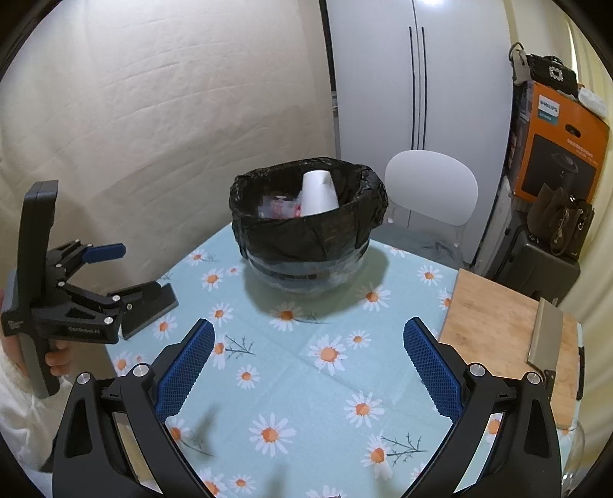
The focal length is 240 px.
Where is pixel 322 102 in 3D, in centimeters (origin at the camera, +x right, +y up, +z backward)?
(8.5, 77.1, -101.1)

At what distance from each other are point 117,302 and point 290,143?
80.2 centimetres

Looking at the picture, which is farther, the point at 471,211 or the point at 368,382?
the point at 471,211

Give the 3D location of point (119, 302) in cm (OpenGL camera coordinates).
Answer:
(-14.3, -3.7, -13.7)

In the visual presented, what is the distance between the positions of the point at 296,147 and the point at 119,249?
2.491ft

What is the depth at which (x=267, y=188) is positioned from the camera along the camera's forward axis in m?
0.469

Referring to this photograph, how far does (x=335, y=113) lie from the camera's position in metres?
1.266

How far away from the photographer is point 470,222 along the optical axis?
1.142 meters

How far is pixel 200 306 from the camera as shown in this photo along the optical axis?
0.438m

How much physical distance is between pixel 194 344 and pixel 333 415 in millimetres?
268

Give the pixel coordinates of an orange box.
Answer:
[559, 149]

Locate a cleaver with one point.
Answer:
[544, 333]

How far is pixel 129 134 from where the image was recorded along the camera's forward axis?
0.369 m

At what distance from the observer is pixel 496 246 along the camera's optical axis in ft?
3.065

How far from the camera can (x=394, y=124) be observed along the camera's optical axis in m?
1.087

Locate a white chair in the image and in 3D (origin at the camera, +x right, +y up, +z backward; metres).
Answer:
(431, 188), at (0.505, 0.267, -0.824)

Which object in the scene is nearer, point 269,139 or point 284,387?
point 284,387

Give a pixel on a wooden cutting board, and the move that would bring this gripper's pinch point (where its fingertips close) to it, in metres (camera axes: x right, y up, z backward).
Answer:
(498,326), offset (0.336, -0.088, -0.166)

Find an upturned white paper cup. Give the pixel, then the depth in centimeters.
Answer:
(318, 194), 42.4 centimeters

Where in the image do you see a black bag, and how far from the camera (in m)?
(307, 234), 0.302 m

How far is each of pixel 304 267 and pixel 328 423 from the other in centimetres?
22.8

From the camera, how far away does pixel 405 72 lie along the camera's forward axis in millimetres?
853

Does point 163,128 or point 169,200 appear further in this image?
point 169,200
